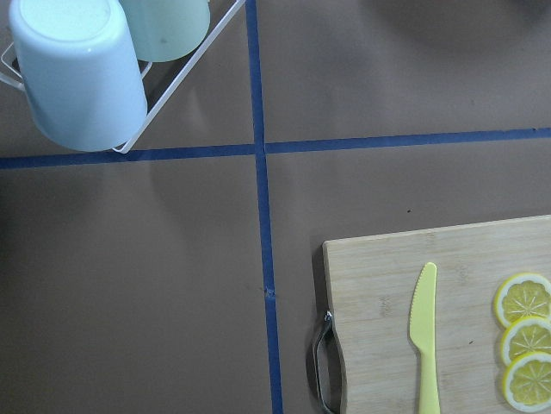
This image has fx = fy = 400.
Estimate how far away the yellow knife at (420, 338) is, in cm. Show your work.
Physical size ~ 2.4 cm
Edges: (409, 338), (435, 338)
Size in pixels = 435 - 409 = 26 px
Distance from the camera = focal length * physical size / size in pixels = 400 * 2.4 / 26 = 36.9 cm
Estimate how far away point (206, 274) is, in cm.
36.8
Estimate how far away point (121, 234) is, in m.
0.363
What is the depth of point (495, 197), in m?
0.384
